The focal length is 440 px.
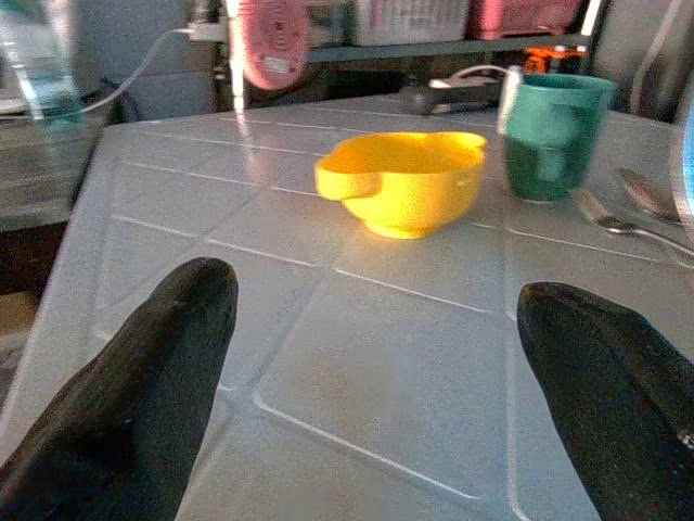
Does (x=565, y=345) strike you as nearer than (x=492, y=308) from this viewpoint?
Yes

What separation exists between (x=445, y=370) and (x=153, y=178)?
0.370 meters

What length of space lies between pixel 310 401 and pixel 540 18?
37.37 inches

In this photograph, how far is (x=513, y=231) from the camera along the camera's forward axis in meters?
0.321

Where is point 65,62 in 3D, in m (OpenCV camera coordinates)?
(-0.409, -0.282, 0.632)

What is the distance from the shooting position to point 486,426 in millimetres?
181

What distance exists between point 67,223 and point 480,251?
1.225 ft

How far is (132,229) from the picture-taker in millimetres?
350

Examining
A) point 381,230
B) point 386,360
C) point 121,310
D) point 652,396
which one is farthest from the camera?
point 381,230

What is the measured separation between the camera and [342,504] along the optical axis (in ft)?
0.506

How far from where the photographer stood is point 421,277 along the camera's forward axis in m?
0.277

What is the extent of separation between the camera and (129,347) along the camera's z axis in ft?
0.217

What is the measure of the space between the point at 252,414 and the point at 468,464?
0.297ft

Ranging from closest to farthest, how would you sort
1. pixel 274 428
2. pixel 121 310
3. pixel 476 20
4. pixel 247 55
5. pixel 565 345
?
1. pixel 565 345
2. pixel 274 428
3. pixel 121 310
4. pixel 247 55
5. pixel 476 20

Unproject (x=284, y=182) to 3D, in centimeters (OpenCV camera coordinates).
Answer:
(-6.4, -7.4, 42.9)

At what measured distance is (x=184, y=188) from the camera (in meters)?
0.426

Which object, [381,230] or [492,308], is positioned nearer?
[492,308]

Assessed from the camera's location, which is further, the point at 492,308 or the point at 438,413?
the point at 492,308

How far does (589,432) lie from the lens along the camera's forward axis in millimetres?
75

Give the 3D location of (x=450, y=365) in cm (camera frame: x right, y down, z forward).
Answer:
(4.8, 5.1, 21.2)

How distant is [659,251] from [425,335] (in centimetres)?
19.4

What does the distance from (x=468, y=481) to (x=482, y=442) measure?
1.9 cm

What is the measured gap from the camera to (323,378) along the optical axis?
8.13 inches
